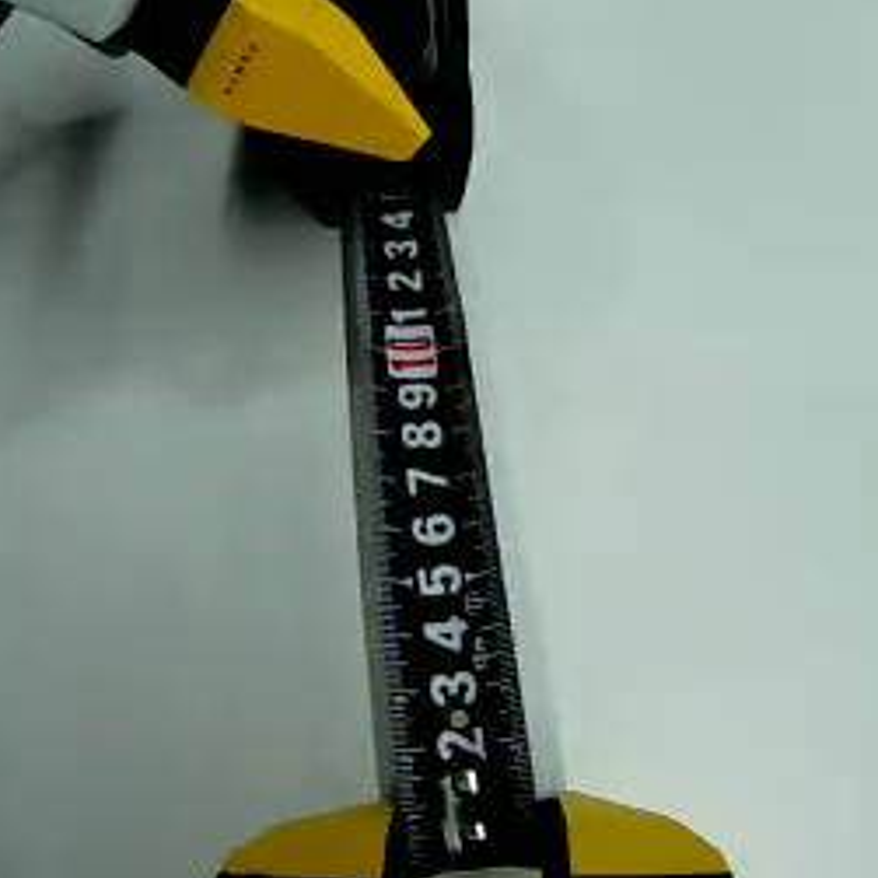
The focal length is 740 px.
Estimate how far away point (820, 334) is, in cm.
17.0
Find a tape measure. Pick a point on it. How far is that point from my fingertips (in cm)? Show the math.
Where the fingertips would meet: pixel (502, 770), depth ~ 12.5 cm
Tape measure: pixel (442, 638), depth ~ 11.6 cm
Forward = object depth - fingertip depth = 11.6 - 12.5 = -0.9 cm
Right of the fingertips ~ -1.0 cm
Down from the fingertips ~ -2.8 cm
Total distance = sqrt(forward**2 + right**2 + down**2) = sqrt((-0.9)**2 + (-1.0)**2 + (-2.8)**2) = 3.1 cm
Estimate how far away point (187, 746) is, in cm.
13.1
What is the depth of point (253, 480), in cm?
15.8
